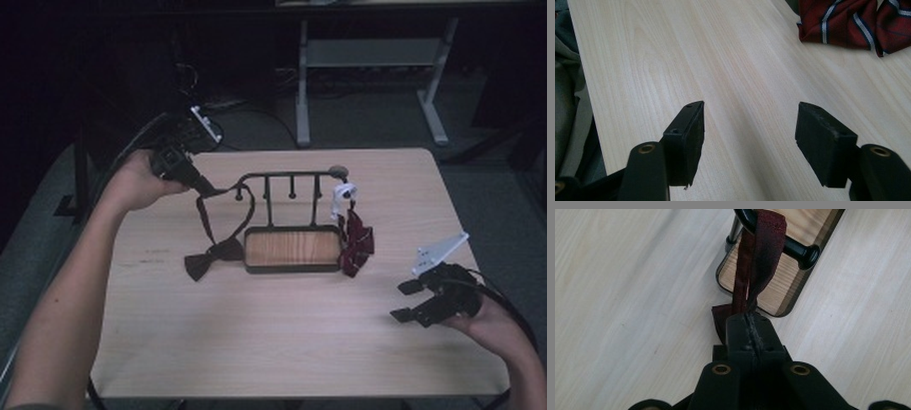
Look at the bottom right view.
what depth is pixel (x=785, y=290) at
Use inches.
11.5
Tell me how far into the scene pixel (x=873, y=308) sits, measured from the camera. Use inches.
12.1
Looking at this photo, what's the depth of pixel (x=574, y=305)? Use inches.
11.0
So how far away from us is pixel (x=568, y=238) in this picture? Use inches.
11.3
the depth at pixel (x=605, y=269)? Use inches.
11.3
